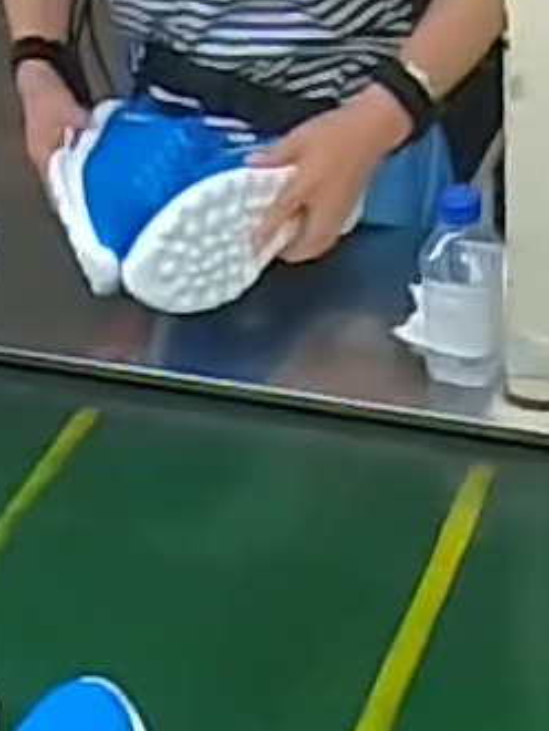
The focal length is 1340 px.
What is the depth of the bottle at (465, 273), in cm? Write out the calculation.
Opposite edges: (461, 183), (461, 388)
Physical size ≈ 16.0 cm
Size in the image = 388 - 183 = 205 px
Depth = focal length * physical size / size in the image = 1340 * 16.0 / 205 = 104.6 cm
